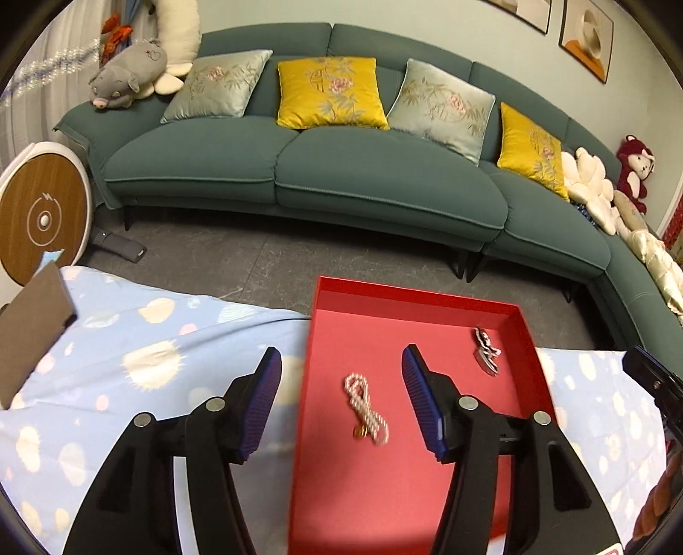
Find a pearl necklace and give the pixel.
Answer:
(366, 410)

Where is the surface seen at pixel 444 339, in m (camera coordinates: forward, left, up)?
(0.275, -0.112, -0.058)

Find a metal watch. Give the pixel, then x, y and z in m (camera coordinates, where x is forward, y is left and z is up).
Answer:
[486,354], at (0.257, -0.160, -0.075)

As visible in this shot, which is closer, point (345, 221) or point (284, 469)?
point (284, 469)

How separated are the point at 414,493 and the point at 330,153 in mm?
740

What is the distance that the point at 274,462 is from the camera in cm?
16.8

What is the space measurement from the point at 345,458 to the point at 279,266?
73.9 centimetres

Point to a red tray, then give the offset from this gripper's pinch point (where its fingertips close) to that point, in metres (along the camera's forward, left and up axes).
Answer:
(514, 333), offset (0.132, -0.202, -0.020)

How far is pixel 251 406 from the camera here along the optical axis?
3.01 inches

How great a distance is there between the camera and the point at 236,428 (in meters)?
0.066

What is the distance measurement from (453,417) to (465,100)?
3.816 feet

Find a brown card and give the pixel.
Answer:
[30, 324]

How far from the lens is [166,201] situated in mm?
710

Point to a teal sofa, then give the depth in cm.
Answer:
(341, 170), 64.3 cm

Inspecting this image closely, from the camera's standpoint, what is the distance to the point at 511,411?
0.720ft

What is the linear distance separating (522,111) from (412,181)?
3.208ft

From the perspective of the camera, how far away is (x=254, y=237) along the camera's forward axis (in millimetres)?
942

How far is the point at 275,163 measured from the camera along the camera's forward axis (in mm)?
641

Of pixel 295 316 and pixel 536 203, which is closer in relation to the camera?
pixel 295 316

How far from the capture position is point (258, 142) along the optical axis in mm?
664

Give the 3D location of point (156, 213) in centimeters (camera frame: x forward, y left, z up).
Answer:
(96.9, 86.5, 33.9)
